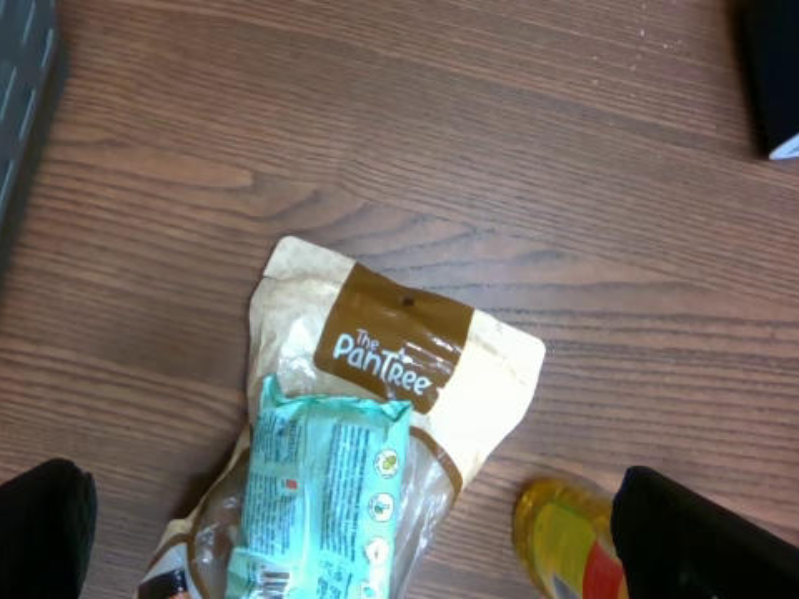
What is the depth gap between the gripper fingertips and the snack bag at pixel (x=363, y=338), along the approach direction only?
about 16.4 centimetres
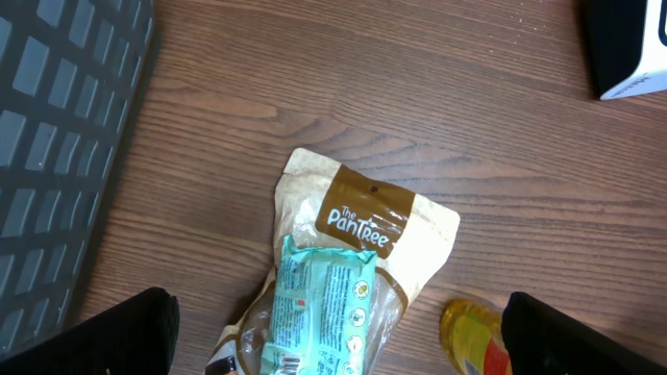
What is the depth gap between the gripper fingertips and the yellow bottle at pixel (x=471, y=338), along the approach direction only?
about 10.7 centimetres
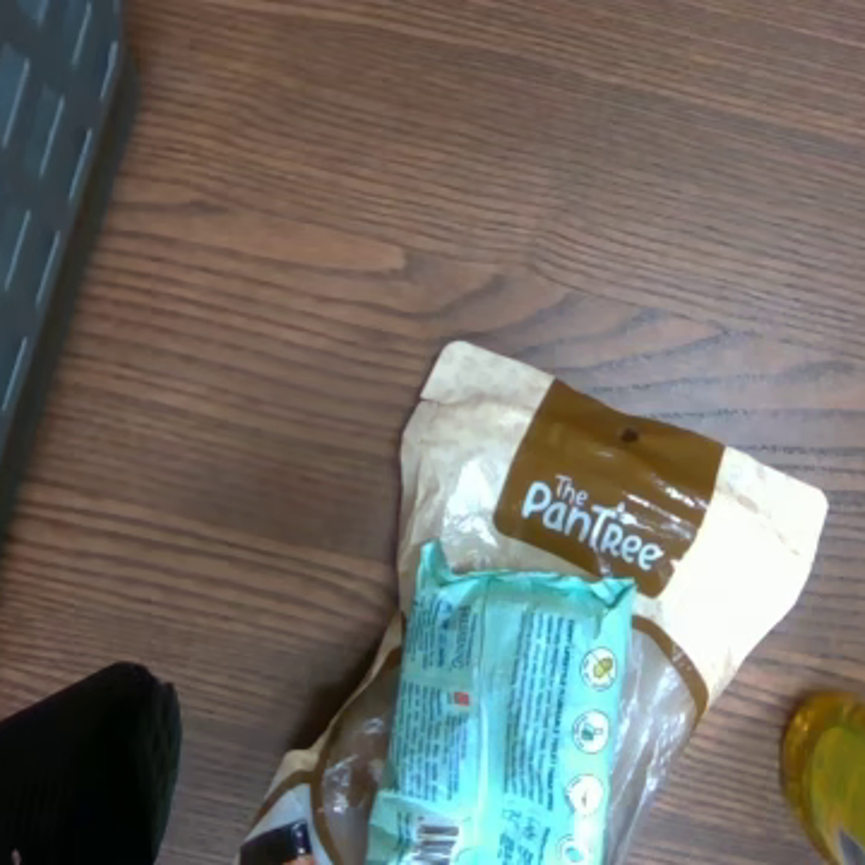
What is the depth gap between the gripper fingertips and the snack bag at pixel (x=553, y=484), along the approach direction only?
about 16.6 centimetres
